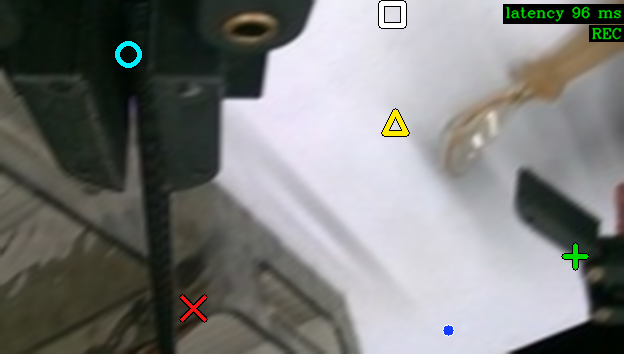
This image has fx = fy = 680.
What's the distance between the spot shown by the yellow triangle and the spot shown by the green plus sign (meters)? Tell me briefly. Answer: Roughly 0.092 meters in a straight line.
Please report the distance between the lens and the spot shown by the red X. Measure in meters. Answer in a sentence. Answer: I'd estimate 0.258 meters.
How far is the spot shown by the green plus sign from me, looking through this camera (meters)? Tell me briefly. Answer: 0.288 meters, roughly.
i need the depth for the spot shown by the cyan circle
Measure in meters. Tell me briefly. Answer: Depth: 0.089 meters.
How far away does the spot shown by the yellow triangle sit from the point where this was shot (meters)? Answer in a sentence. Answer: I'd say 0.316 meters.
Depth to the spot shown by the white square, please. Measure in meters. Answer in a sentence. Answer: I'd say 0.272 meters.
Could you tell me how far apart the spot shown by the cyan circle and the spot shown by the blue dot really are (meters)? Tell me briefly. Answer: Around 0.408 meters.
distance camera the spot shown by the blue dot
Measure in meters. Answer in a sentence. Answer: The depth is 0.463 meters.
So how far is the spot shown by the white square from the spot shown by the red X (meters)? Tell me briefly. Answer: 0.139 meters or so.
